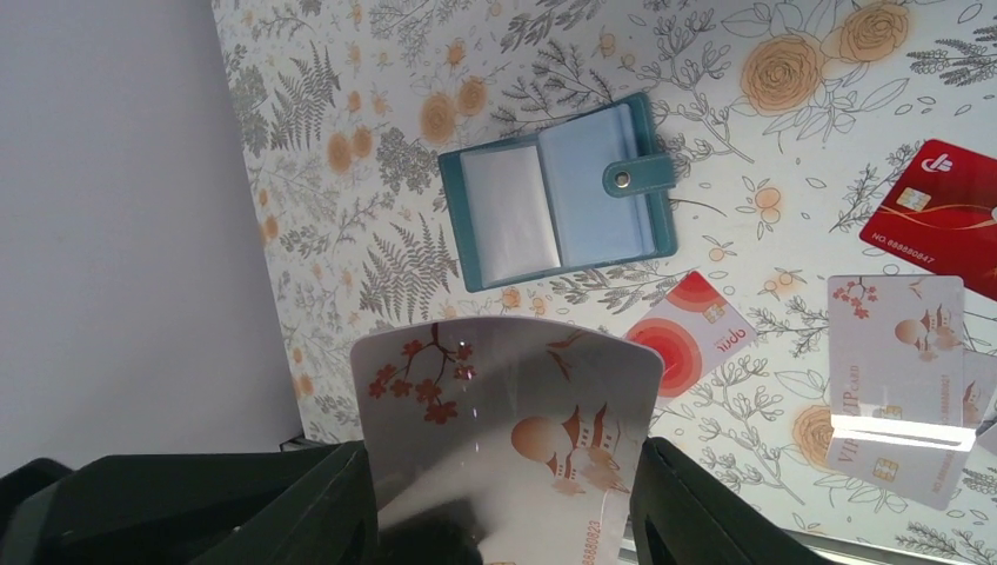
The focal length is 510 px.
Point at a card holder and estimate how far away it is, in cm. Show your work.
Location: (553, 194)
Opposite edges: (451, 218), (674, 170)
Apparent size = √((674 - 451)² + (218 - 170)²) = 228 px
Physical size ≈ 15.7 cm
Distance = focal length × physical size / apparent size = 510 × 15.7 / 228 = 35.1 cm
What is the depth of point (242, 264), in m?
0.690
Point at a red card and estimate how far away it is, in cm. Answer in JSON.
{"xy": [941, 212], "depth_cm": 23.7}
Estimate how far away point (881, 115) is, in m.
0.245
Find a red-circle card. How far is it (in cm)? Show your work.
Location: (694, 336)
Opposite edges: (660, 300), (712, 368)
Apparent size = √((712 - 660)² + (368 - 300)²) = 86 px
Physical size ≈ 5.3 cm
Distance = focal length × physical size / apparent size = 510 × 5.3 / 86 = 31.4 cm
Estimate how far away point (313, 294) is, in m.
0.598
